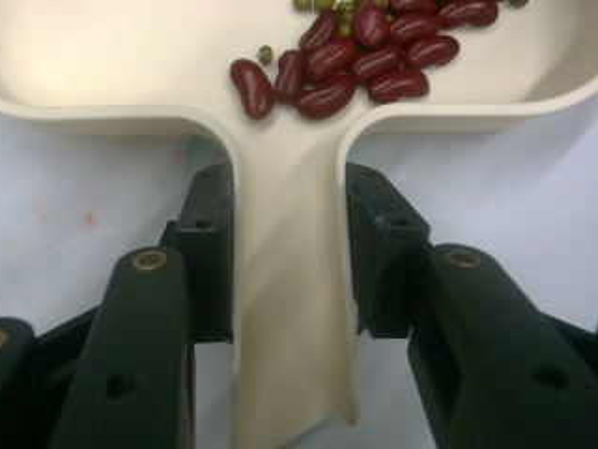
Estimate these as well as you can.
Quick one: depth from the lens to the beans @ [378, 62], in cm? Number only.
10.4
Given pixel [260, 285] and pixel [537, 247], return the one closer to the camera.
pixel [260, 285]
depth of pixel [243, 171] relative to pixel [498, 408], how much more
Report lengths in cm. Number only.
5.7
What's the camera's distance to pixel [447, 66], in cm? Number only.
11.1
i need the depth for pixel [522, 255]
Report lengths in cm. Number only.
11.9
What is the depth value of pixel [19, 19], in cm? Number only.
10.2
